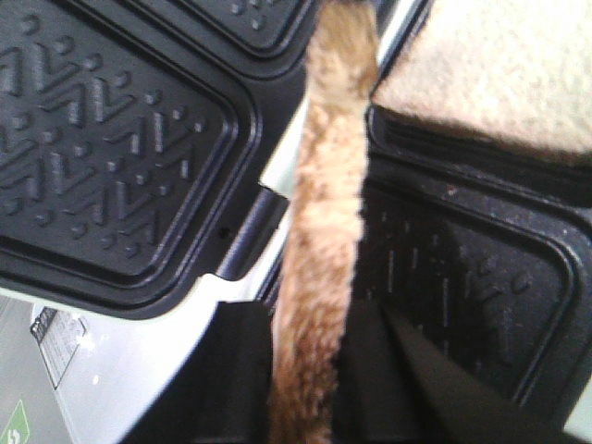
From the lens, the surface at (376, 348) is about 9.1 centimeters away.
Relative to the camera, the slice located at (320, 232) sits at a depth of 9.5 centimeters.
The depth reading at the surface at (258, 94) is 22.4 centimeters.
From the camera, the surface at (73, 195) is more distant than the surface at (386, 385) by 11.6 centimeters.
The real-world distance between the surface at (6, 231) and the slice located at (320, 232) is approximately 15.4 centimeters.
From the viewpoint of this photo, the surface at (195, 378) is 8.1 centimeters away.
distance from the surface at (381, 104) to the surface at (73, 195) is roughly 13.8 centimeters
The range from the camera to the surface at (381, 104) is 19.5 centimeters.
